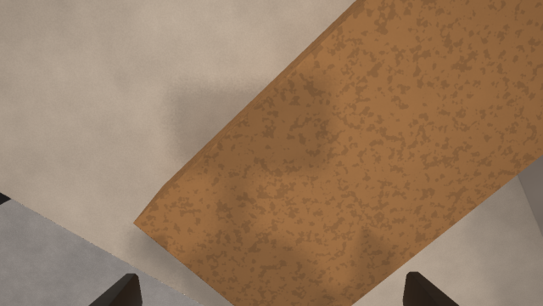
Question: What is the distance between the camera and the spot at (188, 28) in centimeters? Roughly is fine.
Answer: 17 centimetres.

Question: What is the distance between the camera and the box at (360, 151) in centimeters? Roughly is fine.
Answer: 14 centimetres.

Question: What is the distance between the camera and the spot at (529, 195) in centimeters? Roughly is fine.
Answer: 20 centimetres.

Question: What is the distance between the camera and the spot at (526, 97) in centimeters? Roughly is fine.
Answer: 14 centimetres.

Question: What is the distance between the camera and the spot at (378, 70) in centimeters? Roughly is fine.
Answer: 13 centimetres.

